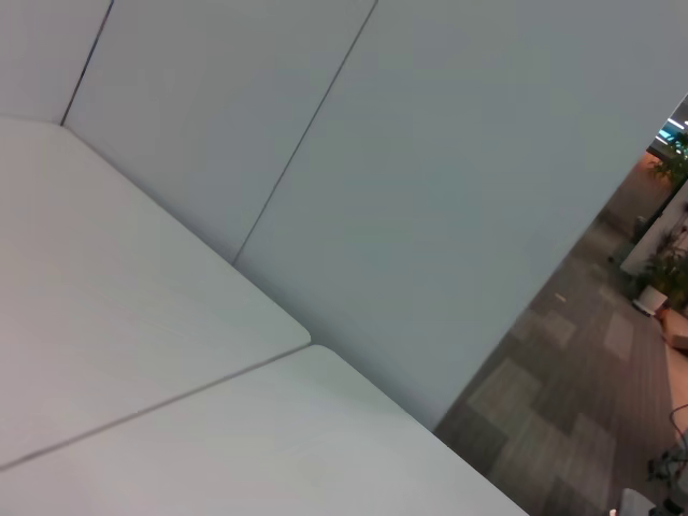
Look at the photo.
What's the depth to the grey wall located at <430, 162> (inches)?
33.6
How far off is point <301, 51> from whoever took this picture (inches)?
35.7
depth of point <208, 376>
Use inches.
28.0
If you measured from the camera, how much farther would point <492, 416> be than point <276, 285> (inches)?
64.9
